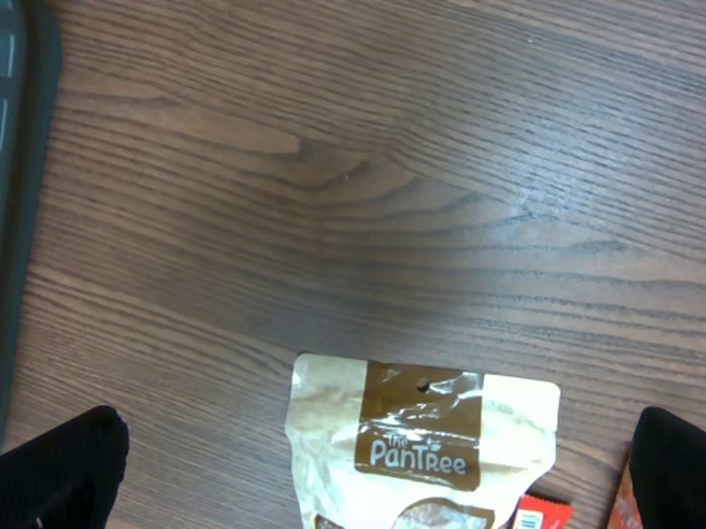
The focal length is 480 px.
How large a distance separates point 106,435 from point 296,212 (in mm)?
196

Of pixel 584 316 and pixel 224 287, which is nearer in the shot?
pixel 584 316

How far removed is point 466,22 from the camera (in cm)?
24.7

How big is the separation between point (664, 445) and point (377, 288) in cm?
20.7

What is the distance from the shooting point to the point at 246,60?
0.266 m

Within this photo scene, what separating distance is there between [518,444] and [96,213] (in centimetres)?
28.5

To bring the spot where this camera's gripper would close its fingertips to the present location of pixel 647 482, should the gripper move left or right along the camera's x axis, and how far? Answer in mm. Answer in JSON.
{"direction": "right", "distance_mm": 48}

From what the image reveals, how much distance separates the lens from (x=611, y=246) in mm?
256

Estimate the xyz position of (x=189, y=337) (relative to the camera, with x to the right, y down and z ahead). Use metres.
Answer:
(-0.102, 0.045, 0.301)

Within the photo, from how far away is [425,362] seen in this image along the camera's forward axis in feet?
0.925

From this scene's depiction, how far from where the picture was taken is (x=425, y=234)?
269 mm

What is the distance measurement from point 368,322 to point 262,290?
0.066 meters

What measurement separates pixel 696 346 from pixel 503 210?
0.134 metres

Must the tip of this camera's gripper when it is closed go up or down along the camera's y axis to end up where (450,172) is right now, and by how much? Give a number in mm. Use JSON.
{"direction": "up", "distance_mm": 84}

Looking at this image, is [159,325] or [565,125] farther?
[159,325]

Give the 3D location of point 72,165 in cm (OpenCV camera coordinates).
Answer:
(-16.8, -5.9, 29.1)

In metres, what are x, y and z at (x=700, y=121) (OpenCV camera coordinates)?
(0.181, -0.075, 0.239)

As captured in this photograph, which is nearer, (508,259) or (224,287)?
(508,259)

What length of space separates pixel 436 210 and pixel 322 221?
6.5 cm

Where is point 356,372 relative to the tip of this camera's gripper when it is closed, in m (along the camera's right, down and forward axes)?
(0.000, 0.030, 0.189)

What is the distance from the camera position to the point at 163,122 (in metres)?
0.278

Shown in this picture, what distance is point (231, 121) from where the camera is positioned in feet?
0.894

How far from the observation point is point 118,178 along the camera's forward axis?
0.288 meters

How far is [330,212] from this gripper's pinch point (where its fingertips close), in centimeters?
19.1

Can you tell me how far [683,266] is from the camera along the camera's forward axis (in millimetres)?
253
